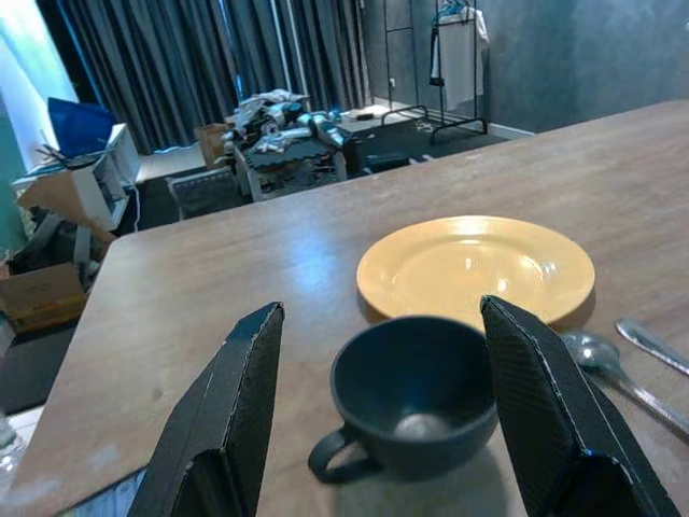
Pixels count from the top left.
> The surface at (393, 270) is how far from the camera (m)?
0.412 m
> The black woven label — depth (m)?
Not in the image
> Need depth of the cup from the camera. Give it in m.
0.258 m
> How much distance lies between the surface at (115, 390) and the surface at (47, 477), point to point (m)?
0.075 m
